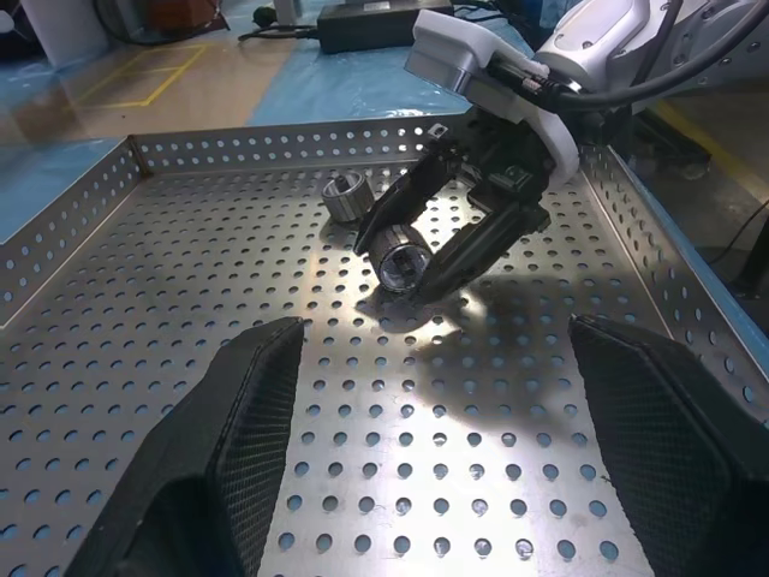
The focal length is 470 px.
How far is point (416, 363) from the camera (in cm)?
23.6
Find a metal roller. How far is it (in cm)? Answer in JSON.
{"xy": [349, 197], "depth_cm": 32.9}
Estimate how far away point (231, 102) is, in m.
0.569
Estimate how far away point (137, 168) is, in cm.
42.5
